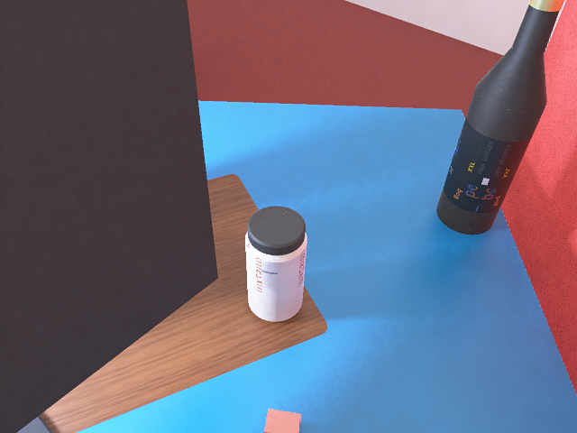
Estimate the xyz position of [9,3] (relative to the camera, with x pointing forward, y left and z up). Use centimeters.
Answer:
(22.6, 12.5, 9.5)

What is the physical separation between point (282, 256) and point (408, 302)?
186mm

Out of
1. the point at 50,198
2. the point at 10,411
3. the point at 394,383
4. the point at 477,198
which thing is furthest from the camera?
the point at 477,198

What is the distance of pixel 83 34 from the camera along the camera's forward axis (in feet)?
0.851

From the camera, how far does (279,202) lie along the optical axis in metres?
0.695

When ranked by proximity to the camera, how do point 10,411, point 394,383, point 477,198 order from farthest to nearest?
point 477,198, point 394,383, point 10,411

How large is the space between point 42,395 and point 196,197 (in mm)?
186

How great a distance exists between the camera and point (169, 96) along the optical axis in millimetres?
323

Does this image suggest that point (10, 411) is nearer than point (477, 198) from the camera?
Yes

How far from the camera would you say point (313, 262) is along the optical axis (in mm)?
620

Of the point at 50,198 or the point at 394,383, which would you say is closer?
the point at 50,198

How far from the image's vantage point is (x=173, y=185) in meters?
0.368

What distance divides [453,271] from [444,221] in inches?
3.23

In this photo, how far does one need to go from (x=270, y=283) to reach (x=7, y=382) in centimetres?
24.1

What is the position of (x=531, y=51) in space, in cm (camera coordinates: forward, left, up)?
(50.6, -24.3, 16.5)

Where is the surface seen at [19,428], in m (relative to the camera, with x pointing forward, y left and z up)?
(0.373, 0.199, -0.156)

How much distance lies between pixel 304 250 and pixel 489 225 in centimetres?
29.8

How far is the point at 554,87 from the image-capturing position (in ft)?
2.548

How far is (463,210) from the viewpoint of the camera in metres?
0.638

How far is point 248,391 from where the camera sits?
1.640ft

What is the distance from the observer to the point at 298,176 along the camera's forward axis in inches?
28.96

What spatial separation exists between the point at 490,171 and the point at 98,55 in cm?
46.3

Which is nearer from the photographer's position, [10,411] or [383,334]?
[10,411]
